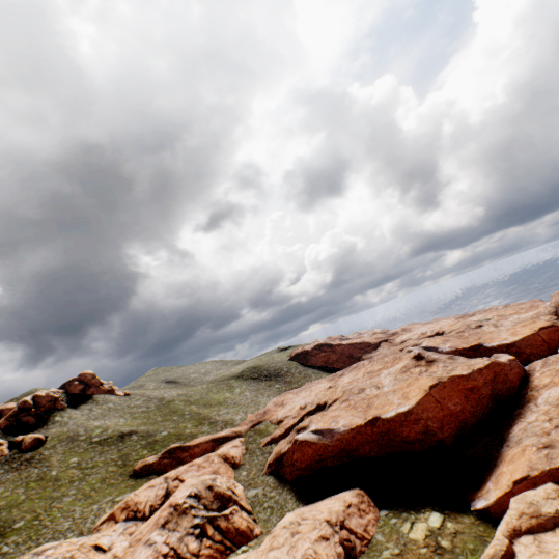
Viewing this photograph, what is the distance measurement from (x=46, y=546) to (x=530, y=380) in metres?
63.7

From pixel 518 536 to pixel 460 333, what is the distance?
5408cm

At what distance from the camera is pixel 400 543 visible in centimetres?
3122

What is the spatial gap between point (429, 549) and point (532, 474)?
12031mm

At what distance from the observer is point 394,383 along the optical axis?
179 ft

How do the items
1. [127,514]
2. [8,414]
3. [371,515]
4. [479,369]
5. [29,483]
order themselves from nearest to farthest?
1. [371,515]
2. [127,514]
3. [479,369]
4. [29,483]
5. [8,414]

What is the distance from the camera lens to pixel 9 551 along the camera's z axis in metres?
39.2

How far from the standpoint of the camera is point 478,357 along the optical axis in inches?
2514

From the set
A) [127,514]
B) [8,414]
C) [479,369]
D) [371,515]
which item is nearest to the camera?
[371,515]

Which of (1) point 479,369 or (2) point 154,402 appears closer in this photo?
(1) point 479,369

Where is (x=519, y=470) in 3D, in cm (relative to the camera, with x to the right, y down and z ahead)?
(2397, 1918, 3146)

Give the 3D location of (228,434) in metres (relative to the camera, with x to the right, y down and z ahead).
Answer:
(-8.73, 27.34, 57.98)

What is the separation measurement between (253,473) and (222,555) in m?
15.7

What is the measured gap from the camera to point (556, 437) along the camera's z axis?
33.2 metres

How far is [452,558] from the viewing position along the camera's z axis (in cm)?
2857

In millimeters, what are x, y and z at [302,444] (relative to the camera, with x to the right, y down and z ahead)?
(3176, 22298, 43819)

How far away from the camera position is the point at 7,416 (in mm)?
69287

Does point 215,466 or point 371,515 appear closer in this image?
point 371,515

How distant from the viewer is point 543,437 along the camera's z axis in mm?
35242

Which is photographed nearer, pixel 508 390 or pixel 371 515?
pixel 371 515

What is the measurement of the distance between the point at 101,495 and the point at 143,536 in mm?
16823

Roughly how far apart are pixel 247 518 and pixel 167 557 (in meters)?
9.66

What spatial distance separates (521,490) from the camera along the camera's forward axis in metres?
30.1
